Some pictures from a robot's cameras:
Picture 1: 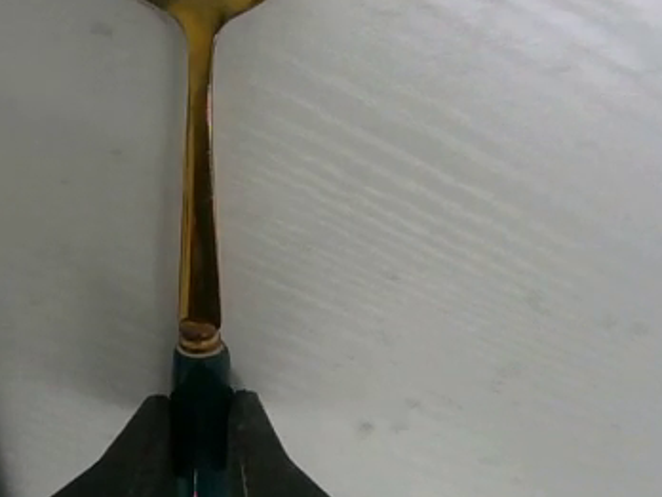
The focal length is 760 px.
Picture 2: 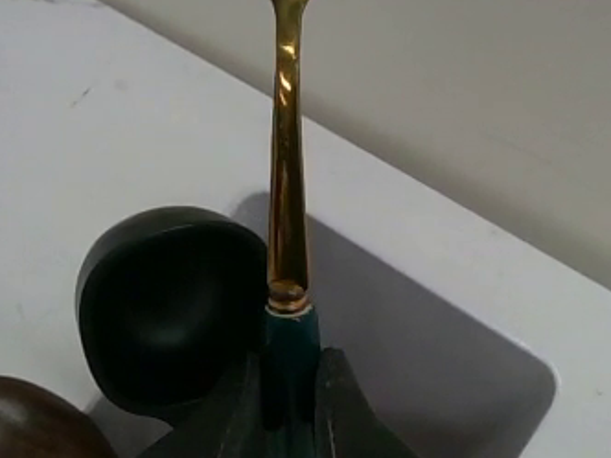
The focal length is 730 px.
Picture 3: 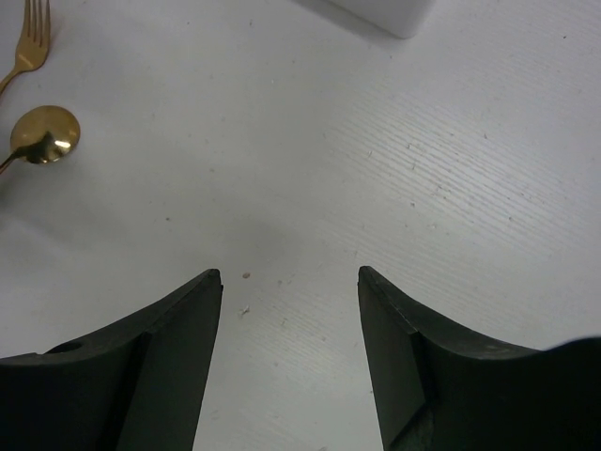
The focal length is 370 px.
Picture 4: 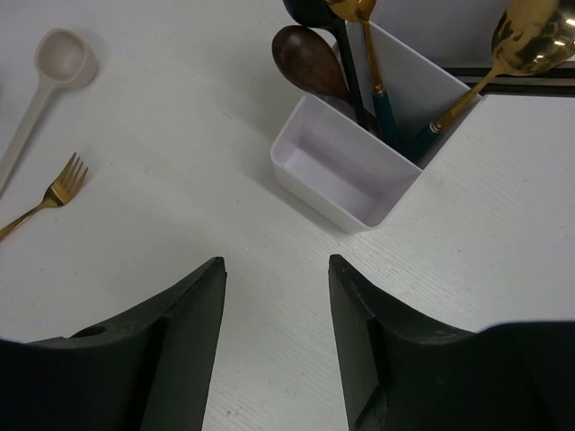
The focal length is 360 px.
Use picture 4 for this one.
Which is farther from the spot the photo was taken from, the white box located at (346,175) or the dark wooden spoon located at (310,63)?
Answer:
white box
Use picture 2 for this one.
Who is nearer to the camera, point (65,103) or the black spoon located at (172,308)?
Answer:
black spoon located at (172,308)
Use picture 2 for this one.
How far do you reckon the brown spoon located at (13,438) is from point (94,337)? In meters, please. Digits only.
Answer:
0.040
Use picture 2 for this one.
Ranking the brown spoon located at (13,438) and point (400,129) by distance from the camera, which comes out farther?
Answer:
point (400,129)
